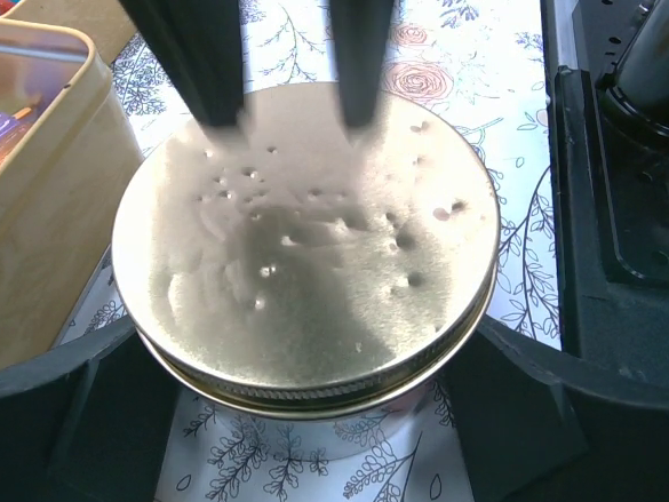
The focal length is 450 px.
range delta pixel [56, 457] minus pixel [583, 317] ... -89 millimetres
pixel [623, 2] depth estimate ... 263 millimetres
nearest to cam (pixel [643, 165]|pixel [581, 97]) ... pixel [643, 165]
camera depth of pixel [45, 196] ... 127 millimetres
